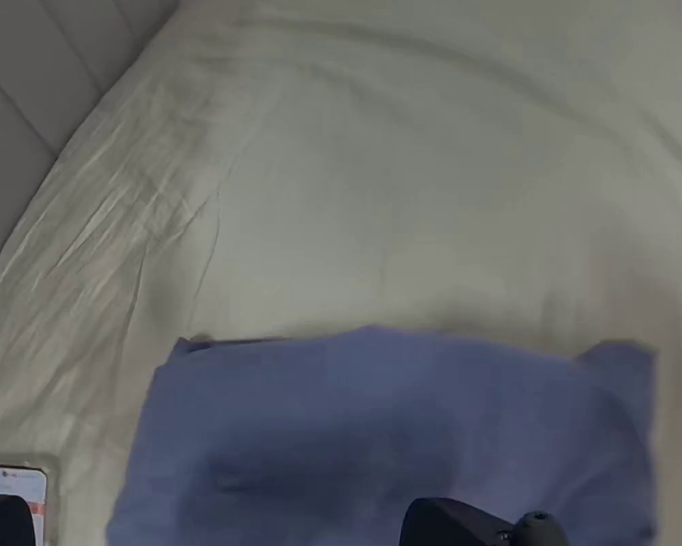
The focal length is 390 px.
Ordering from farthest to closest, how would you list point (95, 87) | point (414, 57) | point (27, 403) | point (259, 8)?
1. point (259, 8)
2. point (95, 87)
3. point (414, 57)
4. point (27, 403)

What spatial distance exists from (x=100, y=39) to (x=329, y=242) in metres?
0.499

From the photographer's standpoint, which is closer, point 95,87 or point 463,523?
point 463,523

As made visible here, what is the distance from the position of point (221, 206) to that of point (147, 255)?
62 mm

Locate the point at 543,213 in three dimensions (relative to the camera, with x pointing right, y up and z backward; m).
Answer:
(0.127, 0.038, -0.224)

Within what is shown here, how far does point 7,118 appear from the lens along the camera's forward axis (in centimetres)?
27.7

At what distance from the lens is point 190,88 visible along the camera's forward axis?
36.9cm

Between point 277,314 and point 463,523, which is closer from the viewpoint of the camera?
point 463,523

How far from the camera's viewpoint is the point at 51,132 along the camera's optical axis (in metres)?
0.344

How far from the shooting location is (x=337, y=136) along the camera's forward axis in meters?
0.279

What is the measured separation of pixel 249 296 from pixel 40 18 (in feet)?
1.492

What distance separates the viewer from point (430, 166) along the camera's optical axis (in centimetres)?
25.3

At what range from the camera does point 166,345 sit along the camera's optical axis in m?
0.199

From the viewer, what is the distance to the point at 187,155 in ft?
0.972

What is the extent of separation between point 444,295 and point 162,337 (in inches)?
6.20

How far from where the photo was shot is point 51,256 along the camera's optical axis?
0.255m

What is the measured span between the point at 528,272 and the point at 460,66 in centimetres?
21.4

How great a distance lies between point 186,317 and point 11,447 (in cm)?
14.8

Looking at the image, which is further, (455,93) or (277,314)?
(455,93)

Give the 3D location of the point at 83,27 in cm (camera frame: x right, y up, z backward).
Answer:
(-31.8, 36.2, -38.9)

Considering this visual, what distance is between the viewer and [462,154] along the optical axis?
256 millimetres

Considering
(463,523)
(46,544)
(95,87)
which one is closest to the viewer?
(463,523)

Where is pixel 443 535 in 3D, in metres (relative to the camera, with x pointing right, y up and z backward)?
(0.030, -0.061, -0.080)
